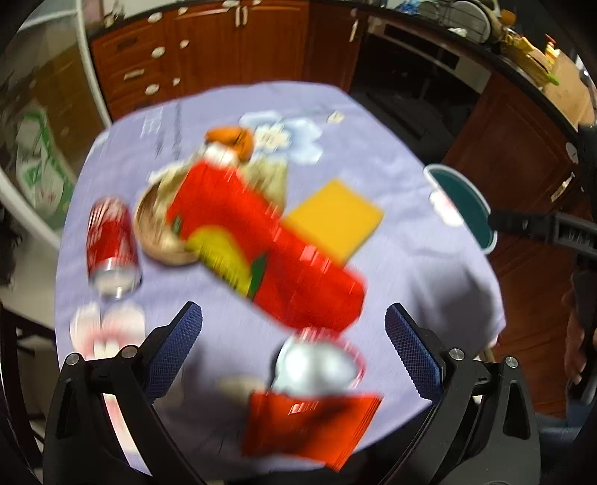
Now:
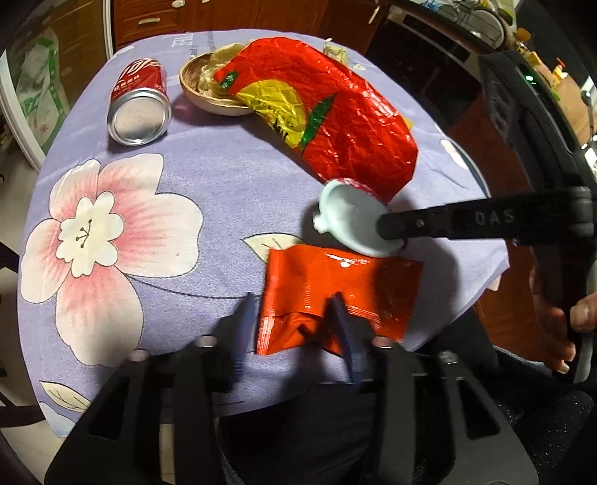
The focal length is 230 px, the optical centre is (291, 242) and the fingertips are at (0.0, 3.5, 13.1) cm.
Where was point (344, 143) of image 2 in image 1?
[287, 294]
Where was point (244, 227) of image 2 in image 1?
[215, 370]
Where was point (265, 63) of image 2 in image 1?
[202, 206]
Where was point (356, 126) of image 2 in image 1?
[294, 281]
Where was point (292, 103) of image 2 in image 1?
[234, 252]
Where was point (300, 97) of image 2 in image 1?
[239, 247]
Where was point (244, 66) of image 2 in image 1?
[186, 209]
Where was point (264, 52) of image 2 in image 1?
[198, 192]
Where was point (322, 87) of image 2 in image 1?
[255, 239]
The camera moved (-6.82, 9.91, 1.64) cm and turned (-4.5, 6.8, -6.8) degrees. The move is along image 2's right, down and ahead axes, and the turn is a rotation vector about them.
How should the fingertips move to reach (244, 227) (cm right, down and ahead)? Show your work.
Same point in image 1: (215, 370)
Lens distortion: too large to triangulate
Depth by eye ≈ 14.7 cm
Right of the camera = (x - centre x) × depth / focal length = (244 - 291) × 14.7 / 230 = -3.0 cm
Down from the camera = (y - centre y) × depth / focal length = (227 - 242) × 14.7 / 230 = -1.0 cm
From the fingertips = (right, down, depth) - fingertips = (-3.0, -1.0, 14.7) - (0.0, 3.5, 13.1) = (-3.0, -4.5, 1.6) cm
Is that point where the fingertips would close? no
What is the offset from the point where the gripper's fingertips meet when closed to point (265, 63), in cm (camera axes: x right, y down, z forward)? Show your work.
Same point in image 1: (202, 206)
Lens distortion: too large to triangulate
Depth by eye ≈ 14.8 cm
Right of the camera ≈ -2.2 cm
Down from the camera ≈ -15.0 cm
From the fingertips = (right, down, depth) - fingertips = (-2.2, -15.0, 14.8) - (0.0, 3.5, 13.1) = (-2.2, -18.5, 1.7) cm
Is that point where the fingertips would close? no
